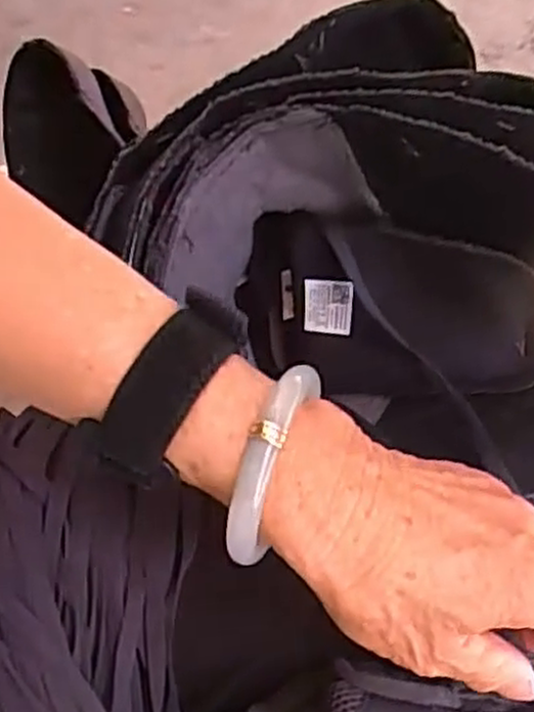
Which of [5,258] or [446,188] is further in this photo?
[446,188]

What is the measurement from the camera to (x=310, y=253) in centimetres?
38.5

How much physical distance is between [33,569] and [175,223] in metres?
0.155

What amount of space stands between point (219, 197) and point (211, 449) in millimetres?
164

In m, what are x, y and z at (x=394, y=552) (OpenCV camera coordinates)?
(0.039, 0.061, 0.236)

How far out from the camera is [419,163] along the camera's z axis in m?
0.331

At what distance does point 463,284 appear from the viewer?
35.1 centimetres

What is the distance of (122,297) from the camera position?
0.790 ft

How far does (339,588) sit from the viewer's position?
23.8 cm

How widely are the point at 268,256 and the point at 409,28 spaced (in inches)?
5.09

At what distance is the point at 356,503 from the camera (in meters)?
0.238

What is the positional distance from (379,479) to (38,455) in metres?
0.157

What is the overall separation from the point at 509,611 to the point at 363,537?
5.5 cm

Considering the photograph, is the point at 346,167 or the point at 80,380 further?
the point at 346,167

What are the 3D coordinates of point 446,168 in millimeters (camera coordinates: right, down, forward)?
(74, -76, 324)

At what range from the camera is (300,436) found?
238 mm

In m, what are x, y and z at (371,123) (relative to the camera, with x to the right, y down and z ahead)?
(0.043, -0.094, 0.326)

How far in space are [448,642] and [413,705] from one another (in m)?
0.084

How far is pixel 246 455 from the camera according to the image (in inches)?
9.01

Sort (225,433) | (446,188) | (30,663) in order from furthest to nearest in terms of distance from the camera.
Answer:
1. (446,188)
2. (30,663)
3. (225,433)

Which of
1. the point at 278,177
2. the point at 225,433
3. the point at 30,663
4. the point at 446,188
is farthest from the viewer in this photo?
the point at 278,177

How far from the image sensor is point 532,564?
0.800 feet

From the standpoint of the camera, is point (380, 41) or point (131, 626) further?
point (380, 41)
